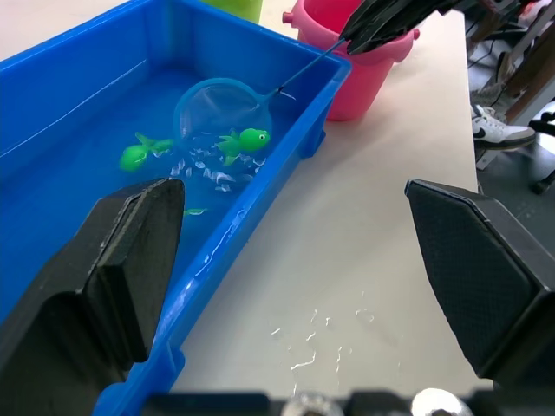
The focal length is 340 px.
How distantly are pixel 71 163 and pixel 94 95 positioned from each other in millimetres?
63

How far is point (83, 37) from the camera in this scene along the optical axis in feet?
0.777

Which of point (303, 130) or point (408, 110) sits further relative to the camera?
point (408, 110)

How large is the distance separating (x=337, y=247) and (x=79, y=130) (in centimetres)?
21.8

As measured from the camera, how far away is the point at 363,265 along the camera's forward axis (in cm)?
25.0

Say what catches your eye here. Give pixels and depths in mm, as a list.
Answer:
- pink bucket (364, 73): 278 mm

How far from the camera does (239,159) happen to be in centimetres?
26.1

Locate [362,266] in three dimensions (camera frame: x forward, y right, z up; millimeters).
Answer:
(250, 64, -44)

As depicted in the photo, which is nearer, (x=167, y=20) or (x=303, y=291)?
(x=303, y=291)

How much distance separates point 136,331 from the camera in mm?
65

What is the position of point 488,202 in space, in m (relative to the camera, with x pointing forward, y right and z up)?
(0.072, 0.046, 0.001)

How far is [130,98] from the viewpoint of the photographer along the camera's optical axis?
295mm

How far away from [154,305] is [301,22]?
0.838 ft

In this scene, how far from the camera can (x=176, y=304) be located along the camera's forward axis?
139 millimetres

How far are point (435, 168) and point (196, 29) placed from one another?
0.843 ft

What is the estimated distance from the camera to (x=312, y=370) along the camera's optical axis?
0.661 ft

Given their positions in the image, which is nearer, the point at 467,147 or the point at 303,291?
the point at 303,291

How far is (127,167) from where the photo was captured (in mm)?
240
